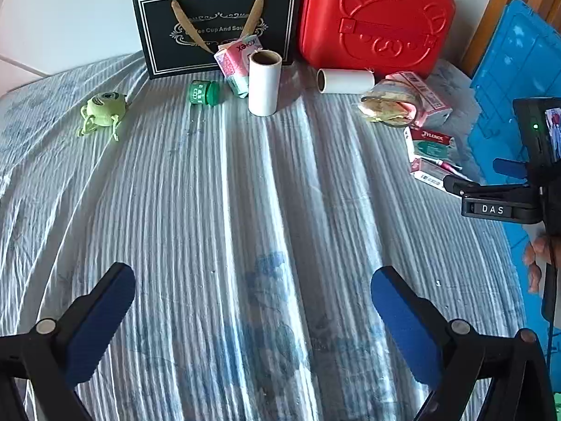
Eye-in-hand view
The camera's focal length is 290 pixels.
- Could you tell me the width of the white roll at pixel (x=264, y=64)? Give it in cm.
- Around 4.4 centimetres across.
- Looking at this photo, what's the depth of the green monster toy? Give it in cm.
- Around 39.5 centimetres.
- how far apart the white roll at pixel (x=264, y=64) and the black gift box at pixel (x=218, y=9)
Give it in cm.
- ~13.4 centimetres
